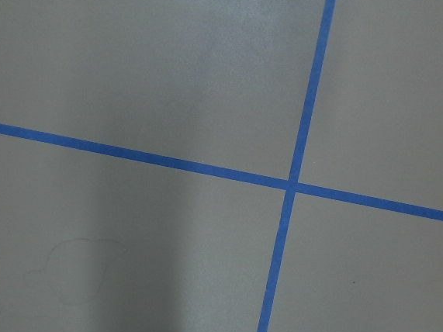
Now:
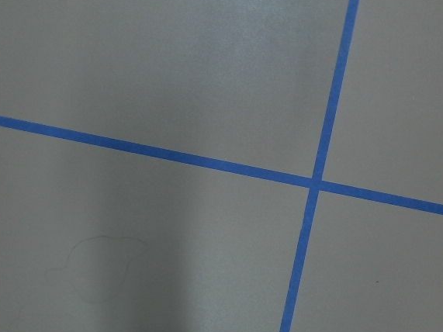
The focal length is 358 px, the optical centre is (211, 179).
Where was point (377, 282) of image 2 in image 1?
[353, 283]
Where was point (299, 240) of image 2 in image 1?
[276, 242]
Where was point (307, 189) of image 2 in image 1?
[284, 191]
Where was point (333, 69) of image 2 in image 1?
[308, 73]
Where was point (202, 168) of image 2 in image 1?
[180, 171]
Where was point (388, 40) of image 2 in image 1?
[362, 45]
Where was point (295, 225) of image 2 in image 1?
[272, 226]
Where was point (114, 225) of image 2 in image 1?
[92, 227]
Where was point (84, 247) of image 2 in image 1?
[63, 249]
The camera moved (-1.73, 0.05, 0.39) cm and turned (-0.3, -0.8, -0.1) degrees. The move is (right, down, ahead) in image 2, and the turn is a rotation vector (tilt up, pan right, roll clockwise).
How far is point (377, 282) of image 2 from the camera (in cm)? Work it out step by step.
In image 1: (353, 283)
Lens distortion: small
Corrected for the turn = (353, 283) rotated by (0.3, 0.8, 0.1) degrees = (358, 282)
Shift in x = 358 − 377 = -19 px
Pixels from centre = 358 − 211 = 147 px
Depth = (focal length × move right − pixels from centre × move ahead) ÷ shift = (358 × (-1.73) − 147 × 0.39) ÷ (-19) = (-619.34 − 57.33) ÷ (-19) = -676.67 ÷ (-19) = 35.6 cm
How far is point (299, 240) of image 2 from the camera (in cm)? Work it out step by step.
In image 1: (276, 242)
Lens distortion: small
Corrected for the turn = (276, 242) rotated by (0.3, 0.8, 0.1) degrees = (281, 240)
Shift in x = 281 − 299 = -18 px
Pixels from centre = 281 − 211 = 70 px
Depth = (focal length × move right − pixels from centre × move ahead) ÷ shift = (358 × (-1.73) − 70 × 0.39) ÷ (-18) = (-619.34 − 27.3) ÷ (-18) = -646.64 ÷ (-18) = 35.9 cm
